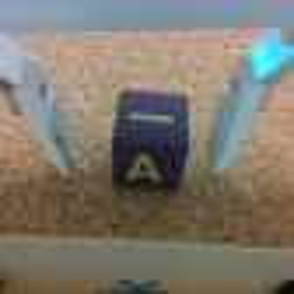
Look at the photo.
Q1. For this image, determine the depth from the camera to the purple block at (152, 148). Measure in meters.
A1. 0.167 metres

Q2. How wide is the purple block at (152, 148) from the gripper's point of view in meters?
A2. 0.033 metres

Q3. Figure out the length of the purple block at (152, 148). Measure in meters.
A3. 0.050 metres

